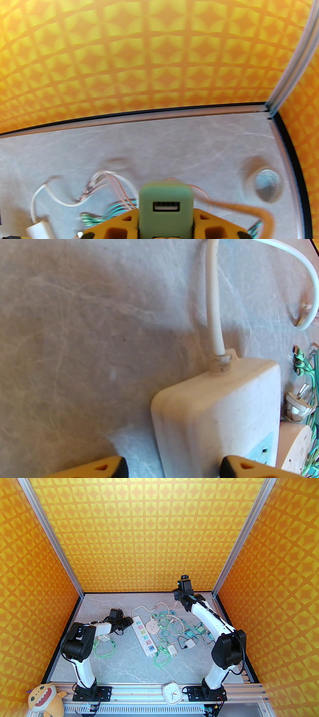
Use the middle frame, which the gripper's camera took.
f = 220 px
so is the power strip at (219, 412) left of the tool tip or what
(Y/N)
N
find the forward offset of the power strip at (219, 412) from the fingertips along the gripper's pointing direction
7 mm
